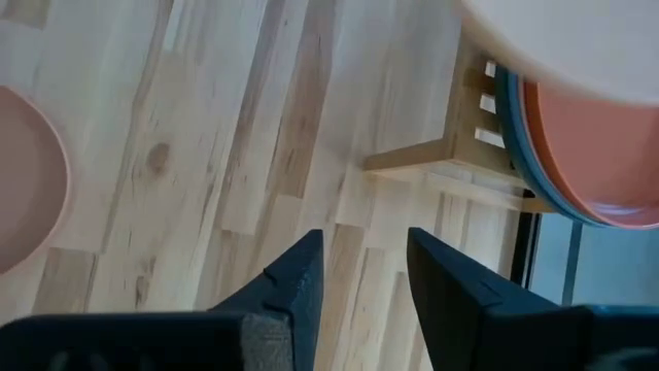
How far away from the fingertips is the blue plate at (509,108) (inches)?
6.4 inches
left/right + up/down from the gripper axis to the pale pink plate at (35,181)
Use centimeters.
Left 28.1 centimeters / down 4.5 centimeters
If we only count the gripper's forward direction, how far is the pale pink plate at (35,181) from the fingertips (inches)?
7.2 inches
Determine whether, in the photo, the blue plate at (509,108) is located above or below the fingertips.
Above
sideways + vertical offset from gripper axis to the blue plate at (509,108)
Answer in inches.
Right 4.0 inches / up 1.1 inches
